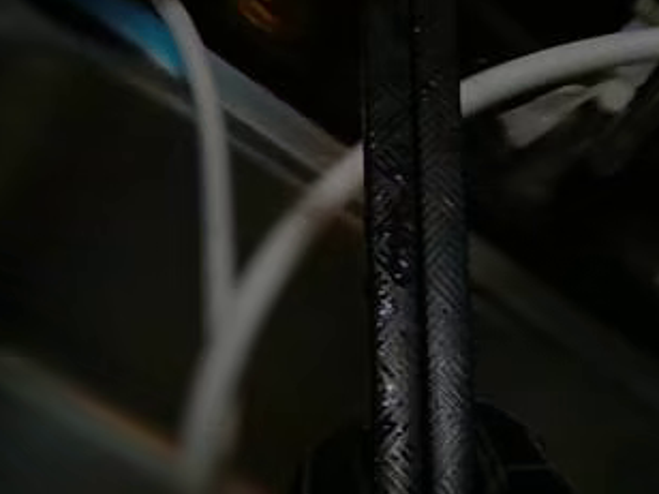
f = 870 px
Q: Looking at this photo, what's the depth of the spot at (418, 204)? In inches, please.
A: 3.7 in from the camera.
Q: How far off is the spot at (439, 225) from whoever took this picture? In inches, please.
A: I'd say 3.7 in.
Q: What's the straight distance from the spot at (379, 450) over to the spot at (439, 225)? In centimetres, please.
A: That's roughly 2.5 cm.
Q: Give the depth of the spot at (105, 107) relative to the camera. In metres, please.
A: Maybe 0.366 m.
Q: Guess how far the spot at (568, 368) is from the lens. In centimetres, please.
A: That's 41.7 cm.
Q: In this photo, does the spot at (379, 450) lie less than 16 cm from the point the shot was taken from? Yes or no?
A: Yes.
